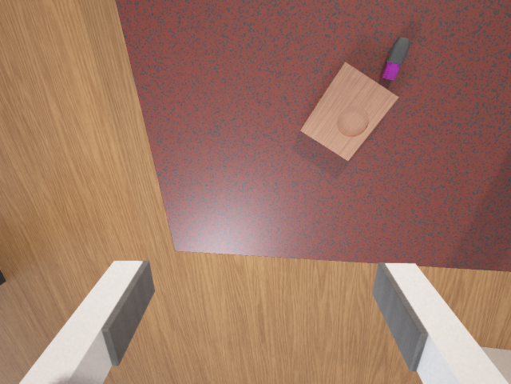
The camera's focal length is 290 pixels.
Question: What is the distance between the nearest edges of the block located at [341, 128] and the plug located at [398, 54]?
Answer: 6 mm

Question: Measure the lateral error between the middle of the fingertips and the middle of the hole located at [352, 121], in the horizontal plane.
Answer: 52 mm

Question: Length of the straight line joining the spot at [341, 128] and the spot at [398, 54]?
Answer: 84 mm

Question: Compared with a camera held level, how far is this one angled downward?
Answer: 63 deg

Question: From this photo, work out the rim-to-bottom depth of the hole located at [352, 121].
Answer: 5 mm

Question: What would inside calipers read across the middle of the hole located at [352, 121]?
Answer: 32 mm

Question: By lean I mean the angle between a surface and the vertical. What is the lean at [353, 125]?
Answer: 90 deg

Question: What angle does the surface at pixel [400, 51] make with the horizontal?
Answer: 1 deg

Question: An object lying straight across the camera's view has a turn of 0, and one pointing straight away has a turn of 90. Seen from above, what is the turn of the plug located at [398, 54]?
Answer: 78 deg

